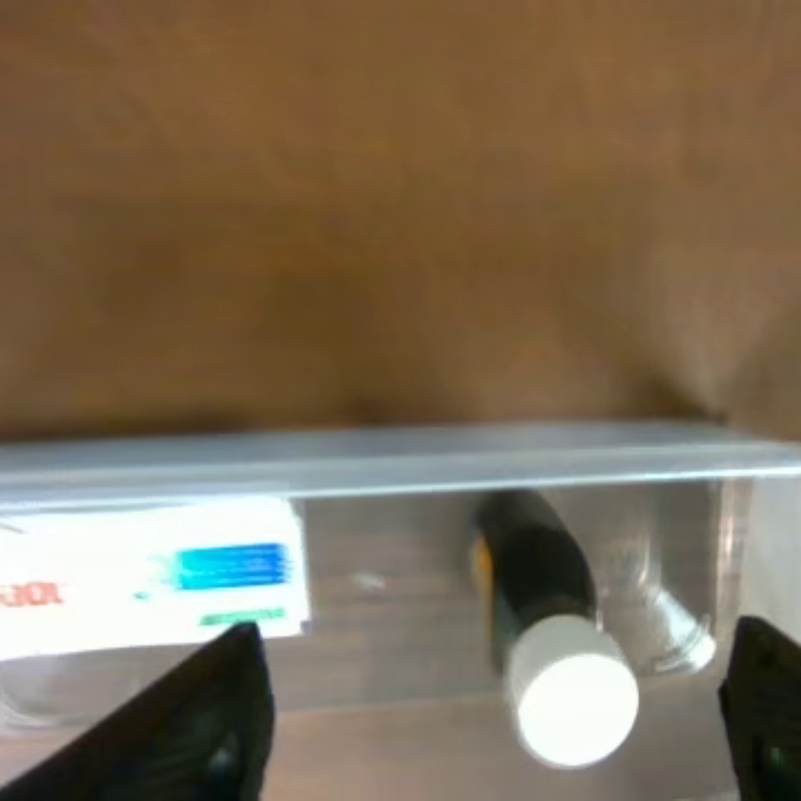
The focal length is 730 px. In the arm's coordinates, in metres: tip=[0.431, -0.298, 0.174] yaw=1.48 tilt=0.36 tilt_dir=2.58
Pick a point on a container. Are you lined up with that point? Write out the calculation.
Container: pixel (728, 523)
Where the gripper would land: (441, 491)
Offset right in the image ≈ 0.128 m
Offset up in the image ≈ -0.044 m
Image right, in the arm's axes = (cos(yaw), sin(yaw)) = (cos(1.48), sin(1.48)) = (0.091, 0.996)
Image up, in the arm's axes = (-sin(yaw), cos(yaw)) = (-0.996, 0.091)
Move = offset right * image right + offset up * image up = 0.128 * (0.091, 0.996) + (-0.044) * (-0.996, 0.091) = (0.055, 0.123) m
New position = tip + move = (0.431, -0.298) + (0.055, 0.123) = (0.486, -0.175) m
Length of the move = sqrt(0.055^2 + 0.123^2) = 0.135 m
Lined up (within 0.02 m)? 0.135 >= 0.02, so no
